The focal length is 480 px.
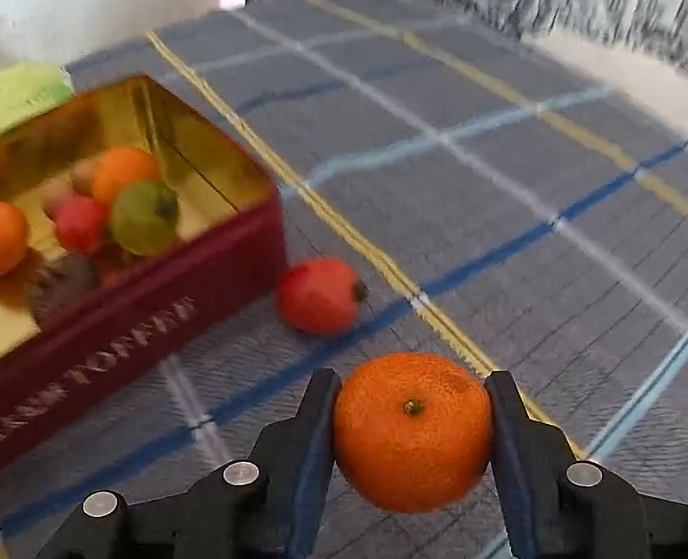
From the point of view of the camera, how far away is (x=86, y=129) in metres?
0.273

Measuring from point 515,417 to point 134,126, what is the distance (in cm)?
30.3

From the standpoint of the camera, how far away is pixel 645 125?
35.9 cm

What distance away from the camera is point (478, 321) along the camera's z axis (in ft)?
0.691

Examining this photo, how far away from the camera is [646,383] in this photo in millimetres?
184

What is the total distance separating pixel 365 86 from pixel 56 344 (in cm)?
30.8

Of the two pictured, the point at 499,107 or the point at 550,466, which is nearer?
the point at 550,466

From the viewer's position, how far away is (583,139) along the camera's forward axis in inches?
12.97

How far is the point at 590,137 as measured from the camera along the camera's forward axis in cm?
33.2

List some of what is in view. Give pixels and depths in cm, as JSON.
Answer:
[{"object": "loose red round fruit", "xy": [320, 306], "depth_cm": 19.0}]

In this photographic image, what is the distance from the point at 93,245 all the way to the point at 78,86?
0.263 m

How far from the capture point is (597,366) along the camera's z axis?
0.193 metres

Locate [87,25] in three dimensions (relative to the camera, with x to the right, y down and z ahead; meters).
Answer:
(-0.569, -0.523, 0.815)

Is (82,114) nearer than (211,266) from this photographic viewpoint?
No

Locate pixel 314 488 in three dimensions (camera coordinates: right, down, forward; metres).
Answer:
(-0.007, 0.040, 0.086)

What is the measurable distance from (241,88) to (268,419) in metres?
0.280

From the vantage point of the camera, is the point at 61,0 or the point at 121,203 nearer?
the point at 121,203

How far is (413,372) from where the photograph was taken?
106 millimetres
